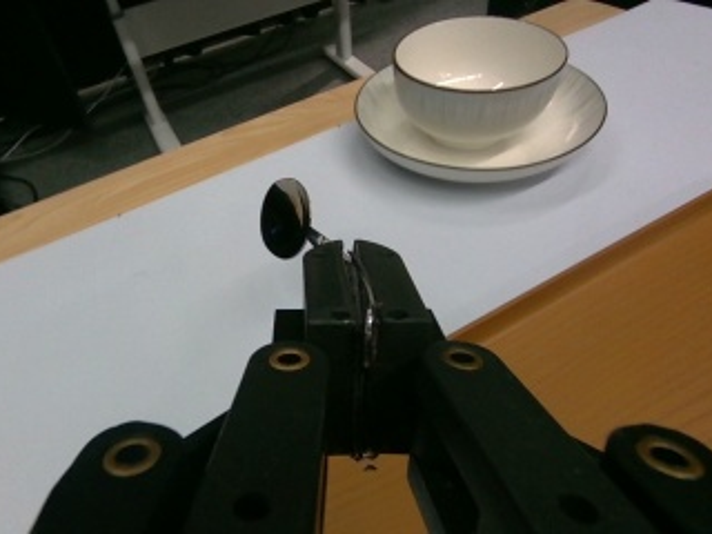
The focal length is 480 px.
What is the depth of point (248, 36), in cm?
209.8
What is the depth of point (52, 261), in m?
0.353
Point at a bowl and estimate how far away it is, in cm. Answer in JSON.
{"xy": [477, 63], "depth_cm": 37.6}
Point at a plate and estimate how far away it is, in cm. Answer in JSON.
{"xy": [550, 134], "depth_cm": 35.6}
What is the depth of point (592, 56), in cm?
45.0
